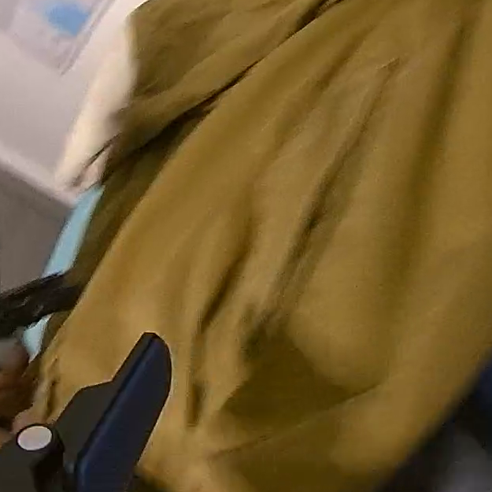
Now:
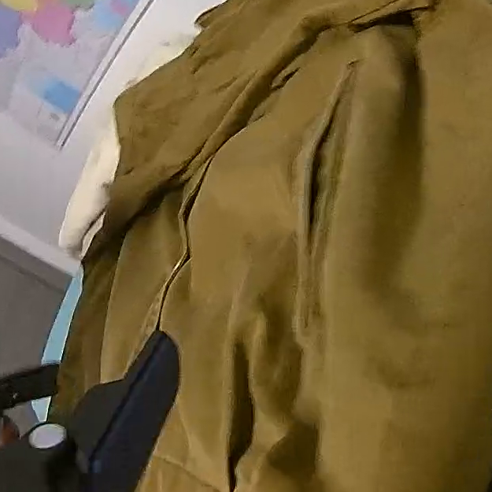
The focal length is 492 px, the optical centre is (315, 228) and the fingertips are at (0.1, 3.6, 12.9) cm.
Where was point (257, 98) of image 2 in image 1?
[301, 25]
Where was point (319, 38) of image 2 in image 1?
out of view
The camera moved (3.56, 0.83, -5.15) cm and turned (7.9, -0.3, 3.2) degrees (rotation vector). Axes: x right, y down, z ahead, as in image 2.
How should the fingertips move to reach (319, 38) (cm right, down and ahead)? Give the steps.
Match in image 1: out of view, so can't triangulate
Depth ≈ 27.4 cm
Right of the camera ≈ 0.3 cm
Down from the camera ≈ -11.2 cm
Offset = (right, down, depth) - fingertips = (0.3, -11.2, 27.4) - (0.1, 3.6, 12.9) = (0.2, -14.8, 14.5) cm
If I closed now, would that point be between the fingertips? no
